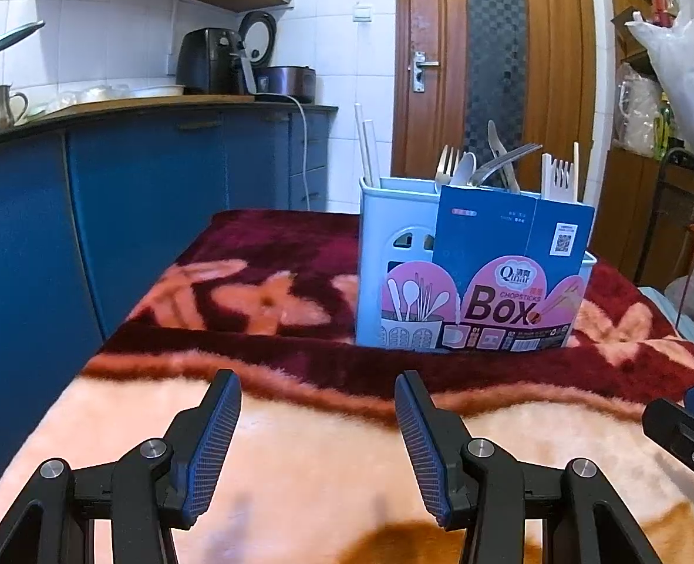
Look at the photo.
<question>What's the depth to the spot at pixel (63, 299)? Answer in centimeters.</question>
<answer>about 50.0 centimeters</answer>
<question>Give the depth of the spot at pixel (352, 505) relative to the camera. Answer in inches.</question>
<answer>about 5.6 inches</answer>
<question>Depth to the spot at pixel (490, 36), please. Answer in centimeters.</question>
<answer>about 114.3 centimeters</answer>
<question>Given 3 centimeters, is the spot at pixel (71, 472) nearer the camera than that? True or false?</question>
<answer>false</answer>
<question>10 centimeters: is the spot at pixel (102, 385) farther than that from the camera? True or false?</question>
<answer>true</answer>
